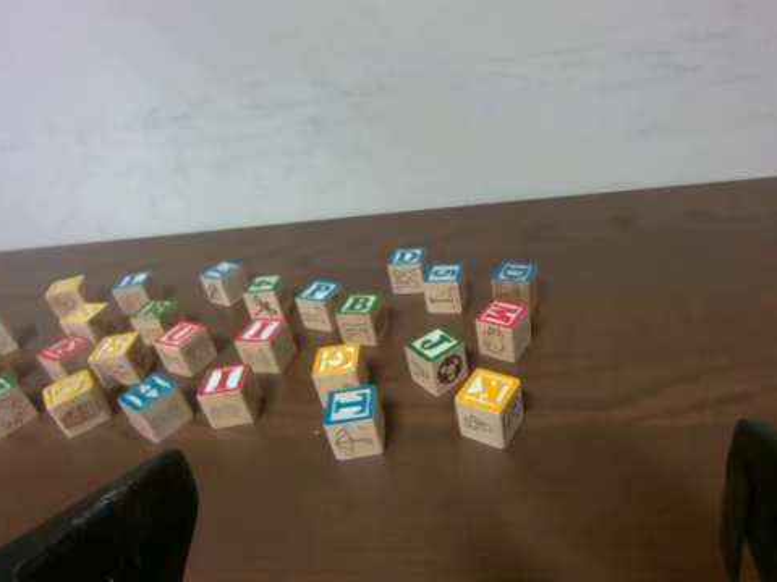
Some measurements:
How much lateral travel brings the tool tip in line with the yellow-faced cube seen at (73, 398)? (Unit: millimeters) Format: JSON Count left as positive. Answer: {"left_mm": 259}
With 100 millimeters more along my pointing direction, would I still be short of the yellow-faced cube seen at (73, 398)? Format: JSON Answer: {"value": true}
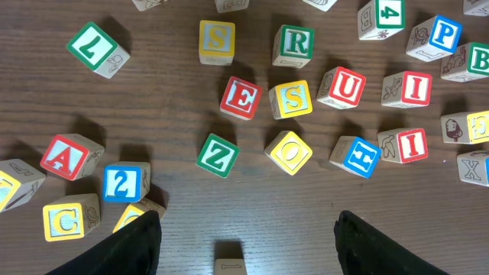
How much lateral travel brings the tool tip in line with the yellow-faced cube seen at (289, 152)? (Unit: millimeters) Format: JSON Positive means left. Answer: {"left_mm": -39}
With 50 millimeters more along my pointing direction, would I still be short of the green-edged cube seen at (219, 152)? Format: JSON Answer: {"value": true}
